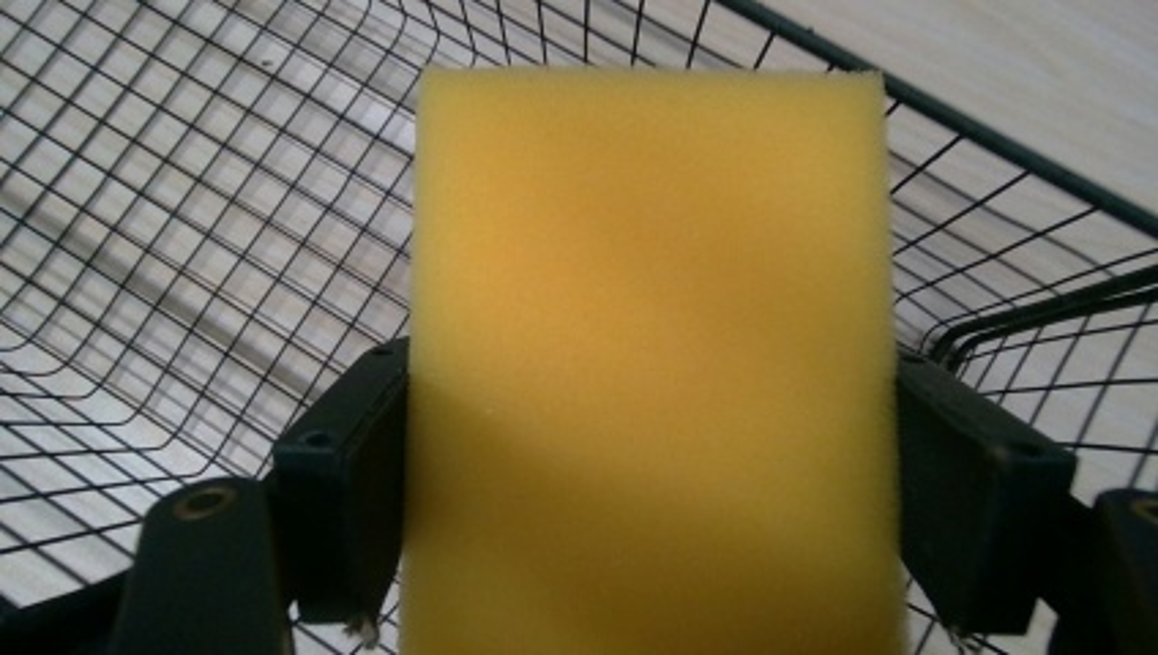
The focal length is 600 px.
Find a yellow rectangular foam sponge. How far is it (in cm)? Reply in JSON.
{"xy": [654, 356], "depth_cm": 7.9}
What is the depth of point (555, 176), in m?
0.080
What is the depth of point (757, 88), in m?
0.081
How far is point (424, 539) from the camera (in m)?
0.078
